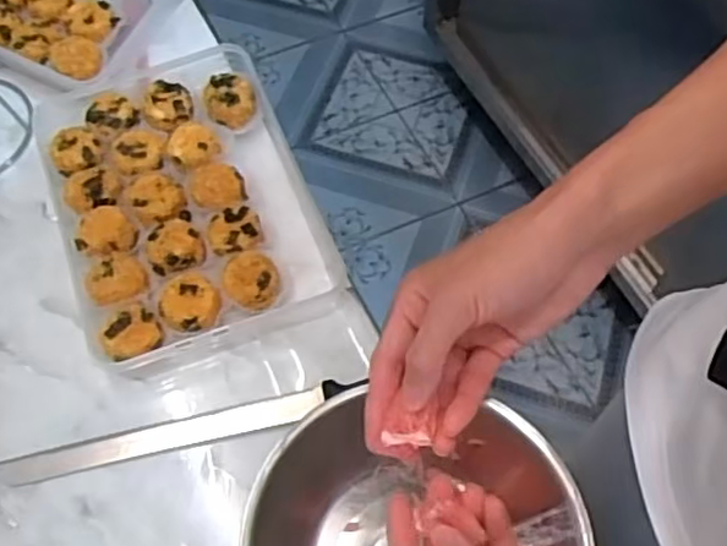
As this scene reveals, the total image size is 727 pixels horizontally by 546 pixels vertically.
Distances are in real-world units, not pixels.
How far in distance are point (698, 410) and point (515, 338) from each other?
0.366 ft

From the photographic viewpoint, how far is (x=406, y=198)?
1.68 meters

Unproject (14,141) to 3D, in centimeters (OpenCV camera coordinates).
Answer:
(-33.6, -12.6, 73.7)

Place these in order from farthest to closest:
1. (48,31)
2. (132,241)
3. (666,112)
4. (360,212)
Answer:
1. (360,212)
2. (48,31)
3. (132,241)
4. (666,112)

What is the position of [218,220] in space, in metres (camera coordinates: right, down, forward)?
(-0.123, -0.044, 0.652)

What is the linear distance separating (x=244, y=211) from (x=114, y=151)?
0.460ft

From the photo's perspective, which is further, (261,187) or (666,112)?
(261,187)

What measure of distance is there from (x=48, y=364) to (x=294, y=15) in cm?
151.2

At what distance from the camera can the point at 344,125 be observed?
5.805 feet

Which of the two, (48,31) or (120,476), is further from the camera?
(48,31)

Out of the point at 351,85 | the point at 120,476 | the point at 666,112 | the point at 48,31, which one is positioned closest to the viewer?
the point at 666,112

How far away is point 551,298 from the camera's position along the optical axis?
0.41 meters

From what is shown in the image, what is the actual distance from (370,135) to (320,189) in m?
0.20

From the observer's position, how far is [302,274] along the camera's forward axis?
658 mm

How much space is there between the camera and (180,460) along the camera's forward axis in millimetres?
584

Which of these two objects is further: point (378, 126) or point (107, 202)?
point (378, 126)

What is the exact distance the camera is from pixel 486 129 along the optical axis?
1776mm

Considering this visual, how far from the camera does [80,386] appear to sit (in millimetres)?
614

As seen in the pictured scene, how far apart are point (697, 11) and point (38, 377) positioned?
4.872 feet

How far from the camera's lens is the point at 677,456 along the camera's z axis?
459 mm

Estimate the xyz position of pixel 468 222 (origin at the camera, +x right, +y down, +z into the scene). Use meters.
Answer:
(0.225, -0.109, 1.649)

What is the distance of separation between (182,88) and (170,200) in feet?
0.40

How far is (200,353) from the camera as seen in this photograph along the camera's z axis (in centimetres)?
62.7
